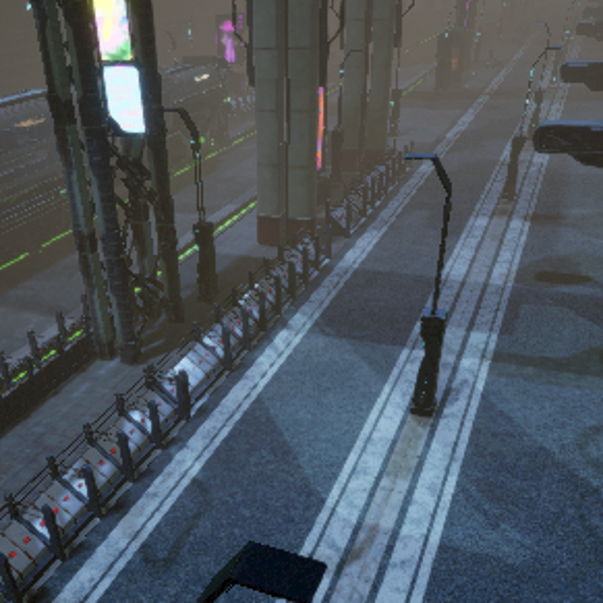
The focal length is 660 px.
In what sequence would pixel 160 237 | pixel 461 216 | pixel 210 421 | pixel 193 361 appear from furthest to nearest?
pixel 461 216
pixel 160 237
pixel 193 361
pixel 210 421

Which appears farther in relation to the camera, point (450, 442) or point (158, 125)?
point (158, 125)

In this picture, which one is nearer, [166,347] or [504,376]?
[504,376]

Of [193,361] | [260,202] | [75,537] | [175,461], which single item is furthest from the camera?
[260,202]

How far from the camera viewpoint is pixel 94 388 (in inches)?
651

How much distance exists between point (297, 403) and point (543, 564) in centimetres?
665

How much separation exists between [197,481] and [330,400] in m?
4.23

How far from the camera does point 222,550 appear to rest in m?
11.4

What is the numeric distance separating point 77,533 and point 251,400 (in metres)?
5.68

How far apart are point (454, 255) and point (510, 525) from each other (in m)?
13.8

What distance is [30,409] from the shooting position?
15.6m

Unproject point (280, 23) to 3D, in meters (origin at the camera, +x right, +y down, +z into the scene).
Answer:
(-0.83, -8.53, 23.06)

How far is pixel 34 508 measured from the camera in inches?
421

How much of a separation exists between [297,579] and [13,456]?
39.4 feet

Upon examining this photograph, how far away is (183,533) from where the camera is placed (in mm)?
11795

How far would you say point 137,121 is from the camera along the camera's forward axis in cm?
1489

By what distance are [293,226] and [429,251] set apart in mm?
4978

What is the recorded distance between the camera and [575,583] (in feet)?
36.0

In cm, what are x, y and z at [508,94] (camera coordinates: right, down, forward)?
(1472, -1445, 5423)

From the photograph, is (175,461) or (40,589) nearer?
(40,589)

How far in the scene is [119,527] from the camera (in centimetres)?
1190

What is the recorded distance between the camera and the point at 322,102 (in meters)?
29.9

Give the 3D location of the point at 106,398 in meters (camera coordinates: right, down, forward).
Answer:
(-4.92, 2.47, 16.10)
